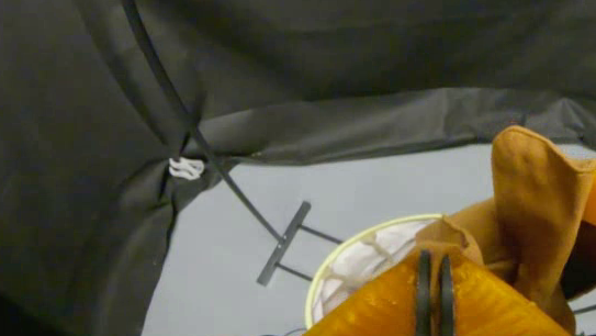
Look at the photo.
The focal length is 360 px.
(1) Quick check: how far is the surface at column 518, row 304 from the surface at column 271, row 191?
Solution: ~1122 millimeters
(2) How far is the surface at column 271, row 191 from me, looking through this camera?
Solution: ~1203 millimeters
(3) From where the camera is, is the surface at column 377, row 143 the more distant one compared to the surface at column 240, row 10?
Solution: yes
(4) Please verify whether the lens is less than 500 millimeters from the surface at column 390, row 41.
Solution: no
(5) Is the surface at column 588, row 51 less than 400 millimeters out from the lens?
Solution: no
(6) Give the depth of the surface at column 518, row 304 relative to the camera.
Solution: ~93 millimeters
(7) How far back from the lens is the surface at column 398, row 52?
Solution: ~803 millimeters
